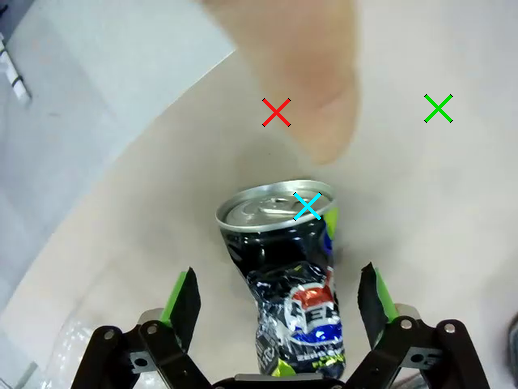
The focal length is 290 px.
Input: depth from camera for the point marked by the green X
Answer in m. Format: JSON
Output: {"value_m": 0.124}
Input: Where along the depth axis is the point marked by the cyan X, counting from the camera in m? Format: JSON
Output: {"value_m": 0.122}
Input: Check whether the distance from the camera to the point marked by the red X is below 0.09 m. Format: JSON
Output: {"value": false}
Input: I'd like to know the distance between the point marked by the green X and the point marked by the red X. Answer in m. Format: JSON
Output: {"value_m": 0.082}
